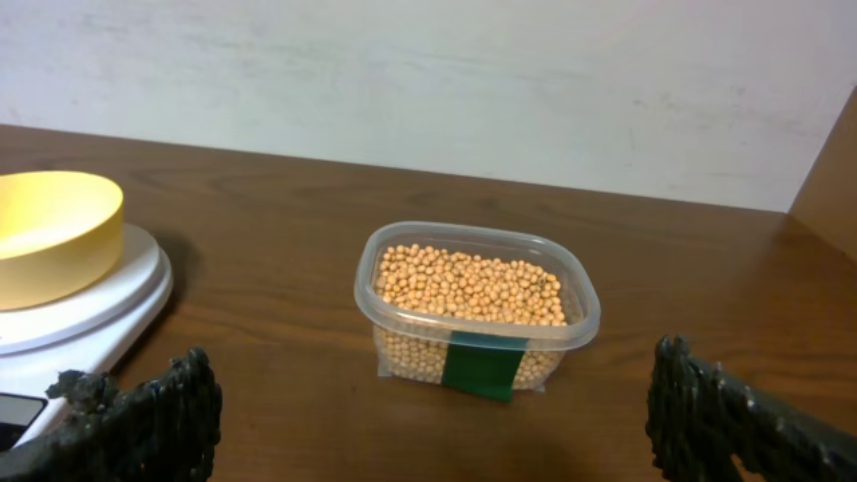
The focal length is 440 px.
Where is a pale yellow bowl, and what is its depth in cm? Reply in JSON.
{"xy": [60, 206], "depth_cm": 32.3}
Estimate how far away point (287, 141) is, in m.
0.599
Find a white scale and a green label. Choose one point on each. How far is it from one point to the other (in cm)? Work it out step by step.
White scale: at (72, 334), depth ≈ 26.5 cm
Green label: at (480, 368), depth ≈ 27.4 cm
Offset across the image ≈ 25.2 cm
Depth offset = 27.4 − 26.5 = 0.9 cm
Straight-line distance = √(offset across the image² + depth offset²) = √(25.2² + 0.9²) = 25.2 cm
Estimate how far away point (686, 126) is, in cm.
58.6
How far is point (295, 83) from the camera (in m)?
0.558
